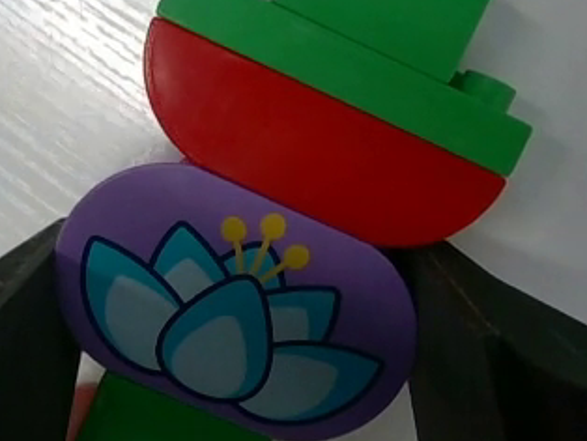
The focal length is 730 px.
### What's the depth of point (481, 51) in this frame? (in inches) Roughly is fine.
6 inches

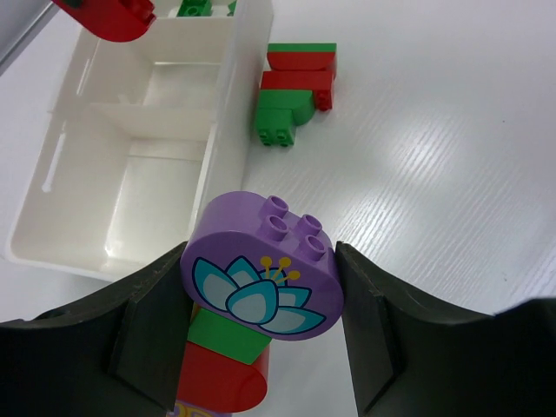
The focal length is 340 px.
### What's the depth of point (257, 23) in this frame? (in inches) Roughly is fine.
12 inches

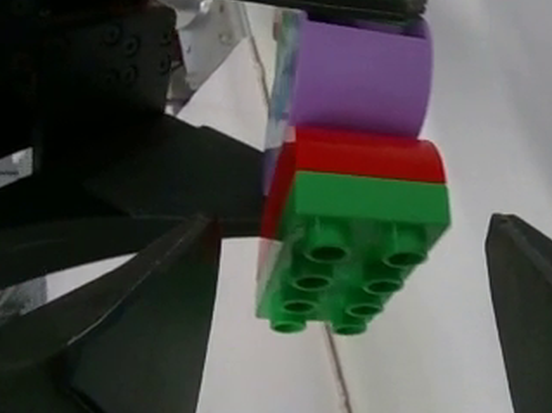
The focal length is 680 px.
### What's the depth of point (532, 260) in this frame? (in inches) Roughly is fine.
4 inches

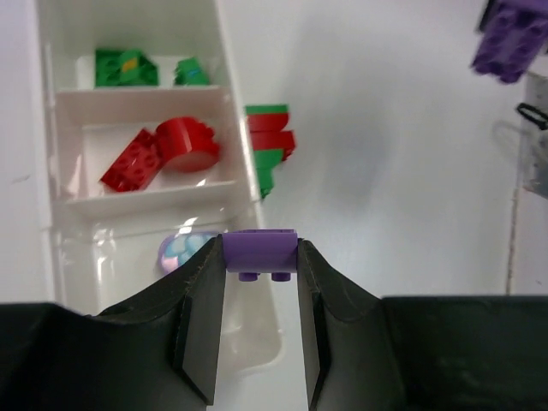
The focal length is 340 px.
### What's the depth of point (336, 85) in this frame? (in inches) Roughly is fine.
16 inches

